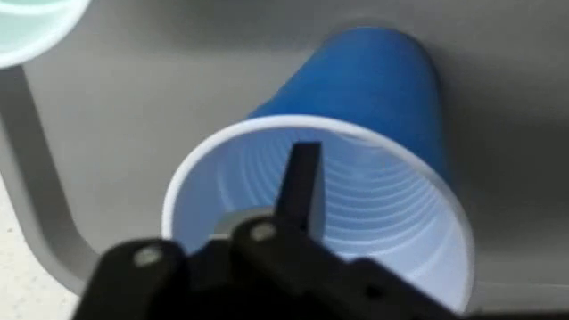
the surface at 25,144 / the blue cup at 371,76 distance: 21 centimetres
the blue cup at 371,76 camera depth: 21 centimetres
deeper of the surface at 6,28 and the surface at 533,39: the surface at 533,39
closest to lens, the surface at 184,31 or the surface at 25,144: the surface at 184,31
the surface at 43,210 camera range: 37 centimetres
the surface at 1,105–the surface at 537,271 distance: 28 centimetres
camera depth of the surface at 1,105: 33 centimetres
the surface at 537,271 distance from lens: 33 centimetres
